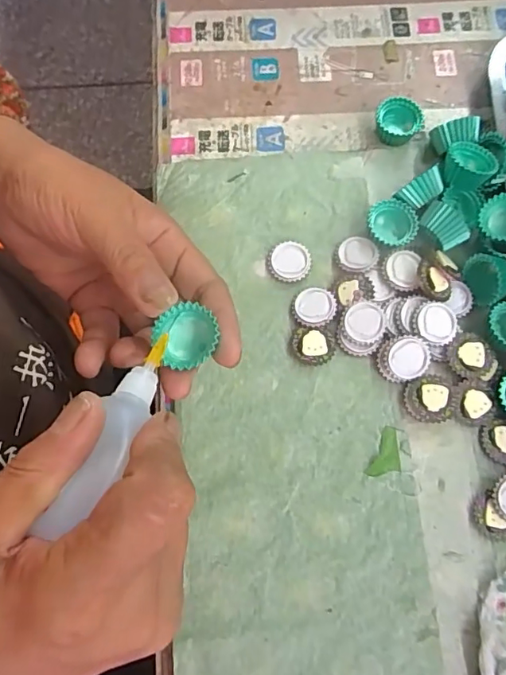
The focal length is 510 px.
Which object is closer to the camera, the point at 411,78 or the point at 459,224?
the point at 459,224

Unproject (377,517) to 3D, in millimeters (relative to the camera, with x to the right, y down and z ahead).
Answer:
(73, 106, 302)

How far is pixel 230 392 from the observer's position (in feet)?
1.052

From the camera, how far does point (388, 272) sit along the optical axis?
0.330 metres

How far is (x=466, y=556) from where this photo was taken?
0.973ft

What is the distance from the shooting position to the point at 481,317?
331 millimetres

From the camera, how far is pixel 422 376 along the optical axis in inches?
12.36

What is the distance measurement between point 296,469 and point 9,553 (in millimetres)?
173

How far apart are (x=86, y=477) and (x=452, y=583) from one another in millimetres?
221

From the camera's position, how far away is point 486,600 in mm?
286

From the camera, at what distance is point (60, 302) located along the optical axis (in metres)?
0.369

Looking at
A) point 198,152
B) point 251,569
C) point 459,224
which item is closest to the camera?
point 251,569

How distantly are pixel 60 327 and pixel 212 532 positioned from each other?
179mm

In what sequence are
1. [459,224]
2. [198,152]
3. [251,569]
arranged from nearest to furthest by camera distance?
[251,569] → [459,224] → [198,152]

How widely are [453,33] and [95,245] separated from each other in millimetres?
329

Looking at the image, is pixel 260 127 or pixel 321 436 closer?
pixel 321 436

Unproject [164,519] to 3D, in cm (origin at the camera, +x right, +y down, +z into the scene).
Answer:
(-2.8, 5.7, 16.1)

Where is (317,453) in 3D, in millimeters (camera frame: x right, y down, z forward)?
(39, 70, 312)

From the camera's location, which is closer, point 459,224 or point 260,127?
point 459,224

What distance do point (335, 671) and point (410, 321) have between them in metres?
0.202

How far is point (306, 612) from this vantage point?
11.38 inches

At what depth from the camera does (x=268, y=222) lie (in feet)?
1.149

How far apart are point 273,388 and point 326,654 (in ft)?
0.492
